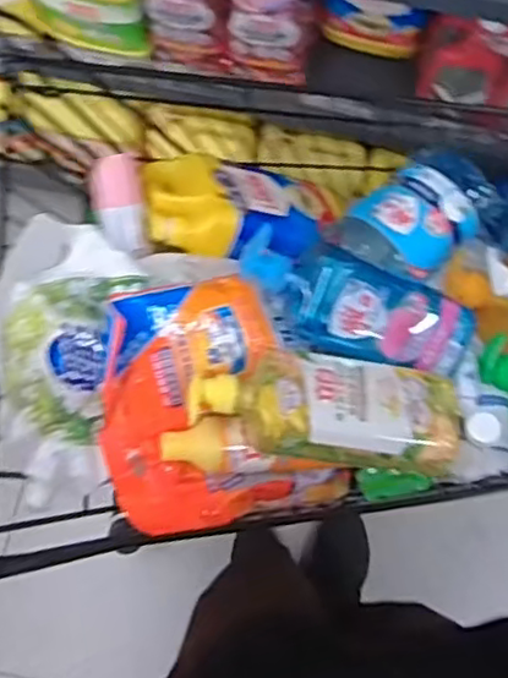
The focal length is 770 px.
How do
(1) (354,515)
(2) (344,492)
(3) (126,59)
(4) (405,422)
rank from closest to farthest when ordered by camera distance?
(4) (405,422) < (2) (344,492) < (3) (126,59) < (1) (354,515)

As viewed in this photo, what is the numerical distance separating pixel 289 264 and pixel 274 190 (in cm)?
23.7

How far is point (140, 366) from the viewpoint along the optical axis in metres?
0.721

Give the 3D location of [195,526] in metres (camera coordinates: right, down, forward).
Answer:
(-0.055, 0.177, 0.732)

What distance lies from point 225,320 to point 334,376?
11.9 cm

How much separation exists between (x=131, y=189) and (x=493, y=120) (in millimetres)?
469

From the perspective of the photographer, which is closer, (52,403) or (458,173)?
(52,403)

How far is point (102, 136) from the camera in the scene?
90.6 centimetres

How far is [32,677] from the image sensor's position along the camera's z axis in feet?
5.134

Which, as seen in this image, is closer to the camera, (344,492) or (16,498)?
(16,498)

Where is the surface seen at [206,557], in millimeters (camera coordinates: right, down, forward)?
(-99, 459, 1629)

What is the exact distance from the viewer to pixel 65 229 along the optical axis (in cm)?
77.0

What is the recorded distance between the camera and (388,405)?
0.698m

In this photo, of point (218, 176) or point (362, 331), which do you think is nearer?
point (362, 331)

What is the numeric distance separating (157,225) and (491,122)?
454 mm

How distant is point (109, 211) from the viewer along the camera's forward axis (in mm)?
853

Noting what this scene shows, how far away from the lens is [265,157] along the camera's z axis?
1426 millimetres

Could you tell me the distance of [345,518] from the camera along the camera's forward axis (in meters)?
1.442

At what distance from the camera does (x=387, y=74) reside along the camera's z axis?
1.174m

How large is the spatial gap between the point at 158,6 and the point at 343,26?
26.9 centimetres

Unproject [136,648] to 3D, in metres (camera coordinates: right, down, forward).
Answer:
(-0.242, 0.639, 1.610)

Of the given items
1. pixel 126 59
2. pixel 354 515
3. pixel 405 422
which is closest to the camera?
pixel 405 422

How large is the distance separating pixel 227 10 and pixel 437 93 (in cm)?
31.5
